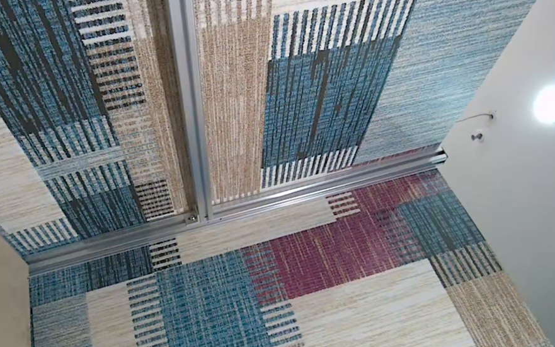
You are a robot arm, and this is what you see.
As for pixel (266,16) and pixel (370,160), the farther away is pixel (370,160).
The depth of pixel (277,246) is 90 cm.
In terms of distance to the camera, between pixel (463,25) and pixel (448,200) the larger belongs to pixel (448,200).
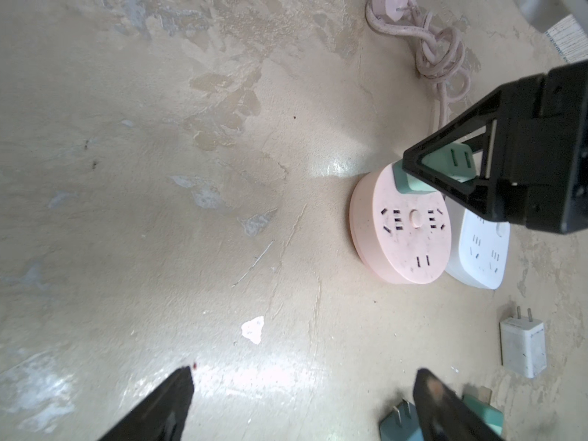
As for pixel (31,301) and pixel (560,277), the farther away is pixel (560,277).
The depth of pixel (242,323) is 18 cm.
